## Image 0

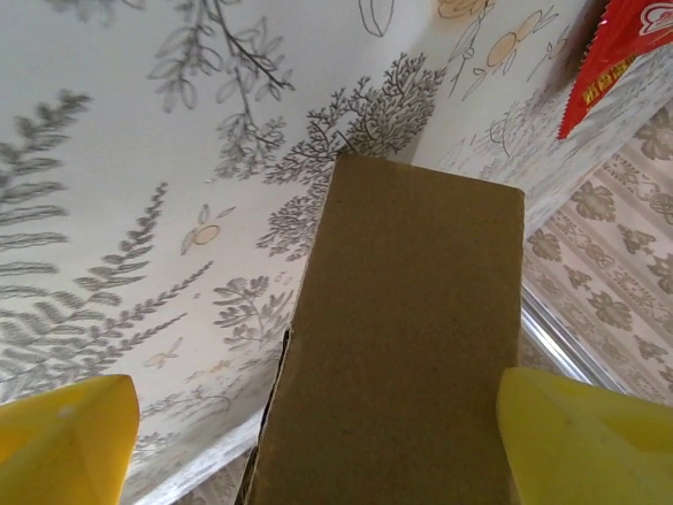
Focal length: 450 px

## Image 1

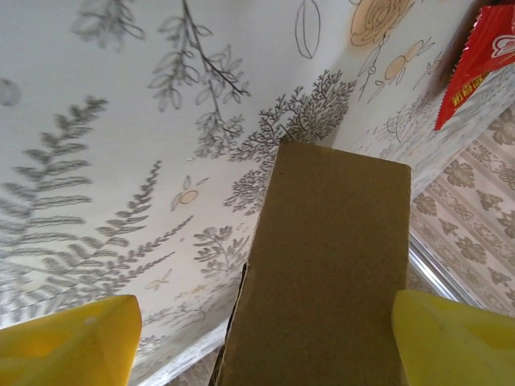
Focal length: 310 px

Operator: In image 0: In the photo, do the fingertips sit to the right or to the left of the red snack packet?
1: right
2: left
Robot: 2
